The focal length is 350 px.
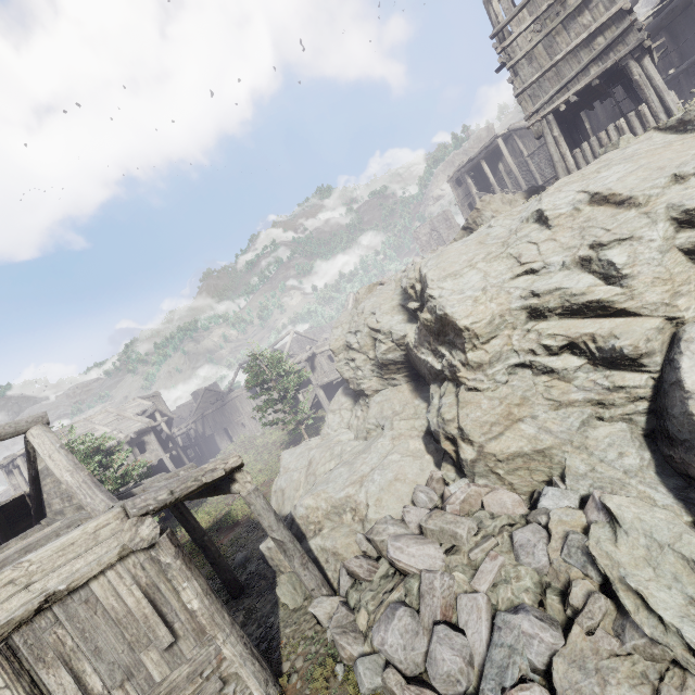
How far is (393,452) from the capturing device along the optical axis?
11.1 m

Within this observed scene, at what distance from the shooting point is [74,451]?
61.3 feet

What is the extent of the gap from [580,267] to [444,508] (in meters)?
5.93

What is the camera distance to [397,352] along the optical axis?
12.8m

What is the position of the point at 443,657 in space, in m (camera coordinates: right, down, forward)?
(1.38, 4.44, 4.97)

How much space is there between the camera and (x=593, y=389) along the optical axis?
6.98 m

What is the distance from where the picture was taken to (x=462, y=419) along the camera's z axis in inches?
323

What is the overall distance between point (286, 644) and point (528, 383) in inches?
319

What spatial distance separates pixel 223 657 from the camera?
6.50m

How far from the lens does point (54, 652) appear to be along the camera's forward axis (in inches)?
203

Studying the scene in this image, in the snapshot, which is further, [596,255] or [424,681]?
[596,255]

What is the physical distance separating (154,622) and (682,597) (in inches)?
310

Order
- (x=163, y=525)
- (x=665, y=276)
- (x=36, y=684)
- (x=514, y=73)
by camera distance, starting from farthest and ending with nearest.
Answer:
1. (x=163, y=525)
2. (x=514, y=73)
3. (x=665, y=276)
4. (x=36, y=684)

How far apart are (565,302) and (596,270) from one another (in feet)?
2.69

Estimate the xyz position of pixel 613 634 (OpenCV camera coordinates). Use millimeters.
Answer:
(3495, 3781, 4574)

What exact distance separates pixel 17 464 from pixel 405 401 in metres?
30.9

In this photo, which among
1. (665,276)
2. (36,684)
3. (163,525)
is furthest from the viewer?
(163,525)

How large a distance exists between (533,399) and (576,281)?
2611 mm

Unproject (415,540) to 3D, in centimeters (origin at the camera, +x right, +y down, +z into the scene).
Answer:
(138, 393, 709)

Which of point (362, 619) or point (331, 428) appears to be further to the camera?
point (331, 428)

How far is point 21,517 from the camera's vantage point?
36.3ft

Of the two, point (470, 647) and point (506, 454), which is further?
point (506, 454)

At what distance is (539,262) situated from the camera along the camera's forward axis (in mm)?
7844
